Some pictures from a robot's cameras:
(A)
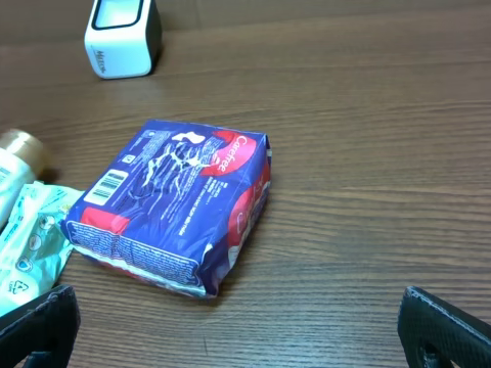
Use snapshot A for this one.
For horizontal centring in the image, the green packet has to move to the right.
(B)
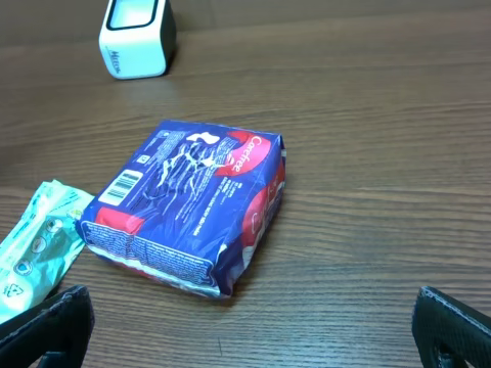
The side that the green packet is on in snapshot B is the left.
